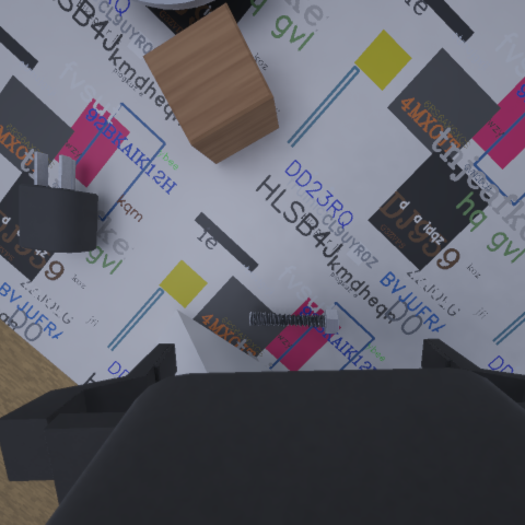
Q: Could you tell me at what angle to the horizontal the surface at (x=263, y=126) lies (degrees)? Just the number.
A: 90
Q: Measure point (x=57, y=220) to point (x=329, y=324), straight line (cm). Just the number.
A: 15.0
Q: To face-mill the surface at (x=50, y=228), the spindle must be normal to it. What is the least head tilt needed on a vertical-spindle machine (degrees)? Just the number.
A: 7
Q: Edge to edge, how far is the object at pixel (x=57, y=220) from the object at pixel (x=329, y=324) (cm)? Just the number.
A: 9.6
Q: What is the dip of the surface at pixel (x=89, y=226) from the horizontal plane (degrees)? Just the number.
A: 89
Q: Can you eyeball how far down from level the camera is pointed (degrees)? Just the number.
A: 80
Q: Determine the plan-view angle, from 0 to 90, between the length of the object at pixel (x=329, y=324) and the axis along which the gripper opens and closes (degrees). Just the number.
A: 2
